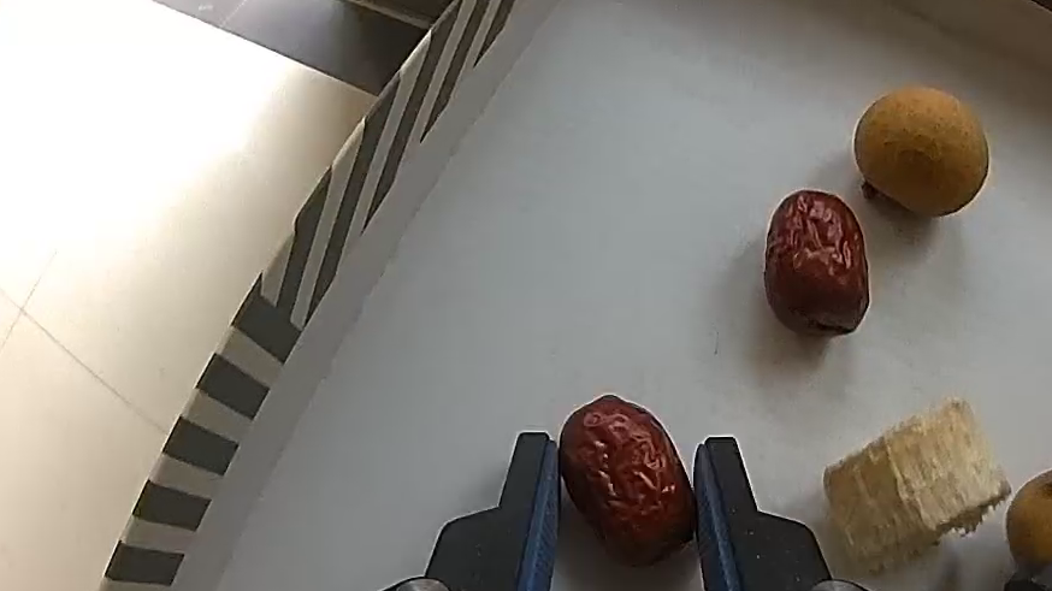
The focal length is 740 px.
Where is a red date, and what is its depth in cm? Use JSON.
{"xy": [621, 468], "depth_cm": 11.4}
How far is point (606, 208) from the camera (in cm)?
14.8
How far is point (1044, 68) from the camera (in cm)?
16.5
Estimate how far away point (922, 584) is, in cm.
12.5
